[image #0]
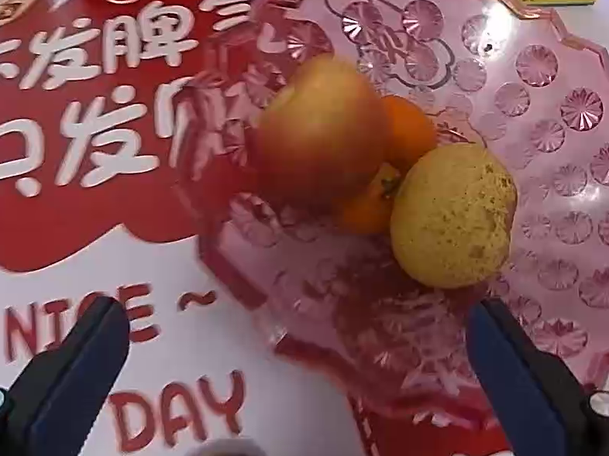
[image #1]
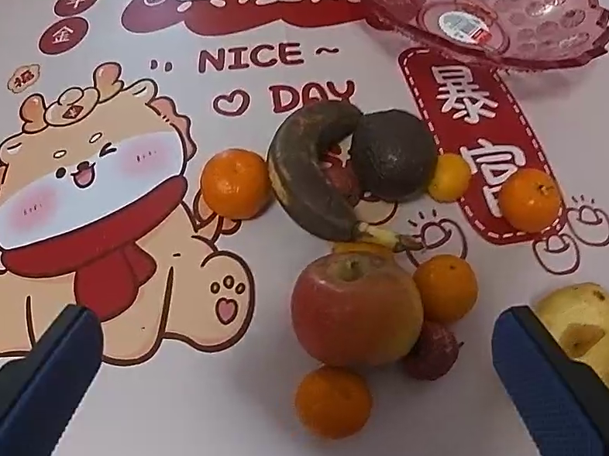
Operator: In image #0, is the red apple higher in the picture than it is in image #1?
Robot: Yes
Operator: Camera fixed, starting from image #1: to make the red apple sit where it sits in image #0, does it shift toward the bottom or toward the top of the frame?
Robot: Toward the top
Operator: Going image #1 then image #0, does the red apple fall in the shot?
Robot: No
